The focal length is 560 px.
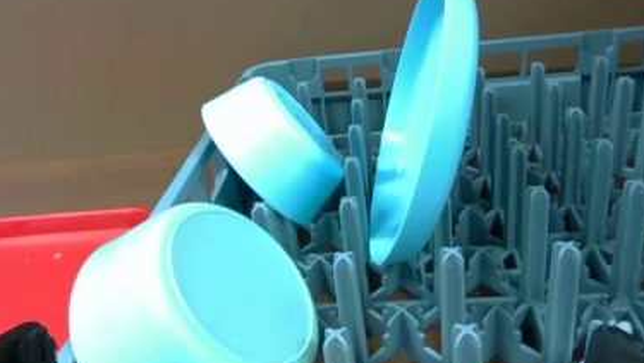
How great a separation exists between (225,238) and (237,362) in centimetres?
6.3

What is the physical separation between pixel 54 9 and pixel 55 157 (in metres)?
0.180

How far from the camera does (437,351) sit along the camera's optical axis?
33.6cm

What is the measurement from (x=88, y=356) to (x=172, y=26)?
42.8 cm

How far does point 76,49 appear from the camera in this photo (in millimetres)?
597

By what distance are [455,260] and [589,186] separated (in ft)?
0.497

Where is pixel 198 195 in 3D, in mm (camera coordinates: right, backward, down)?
(-83, -375, 9)

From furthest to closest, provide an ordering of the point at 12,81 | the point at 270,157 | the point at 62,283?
the point at 12,81
the point at 62,283
the point at 270,157

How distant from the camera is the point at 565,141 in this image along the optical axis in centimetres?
46.0

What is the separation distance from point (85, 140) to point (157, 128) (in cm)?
9.1

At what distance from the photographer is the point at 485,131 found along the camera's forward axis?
1.528 feet

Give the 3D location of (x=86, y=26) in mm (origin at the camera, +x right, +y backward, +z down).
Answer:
(-251, -583, -165)

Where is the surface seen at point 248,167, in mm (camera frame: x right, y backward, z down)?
(-48, -366, -9)

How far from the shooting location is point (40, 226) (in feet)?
1.687

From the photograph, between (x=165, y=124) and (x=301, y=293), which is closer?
(x=301, y=293)

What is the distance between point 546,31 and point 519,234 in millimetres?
264

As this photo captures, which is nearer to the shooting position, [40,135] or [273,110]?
[273,110]

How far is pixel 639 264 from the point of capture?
32.4cm

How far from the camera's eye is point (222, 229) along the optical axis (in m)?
0.270

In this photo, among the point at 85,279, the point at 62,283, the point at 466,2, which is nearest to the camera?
the point at 85,279

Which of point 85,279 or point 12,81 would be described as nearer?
point 85,279

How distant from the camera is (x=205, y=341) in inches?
8.68

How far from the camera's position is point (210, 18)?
22.49 inches
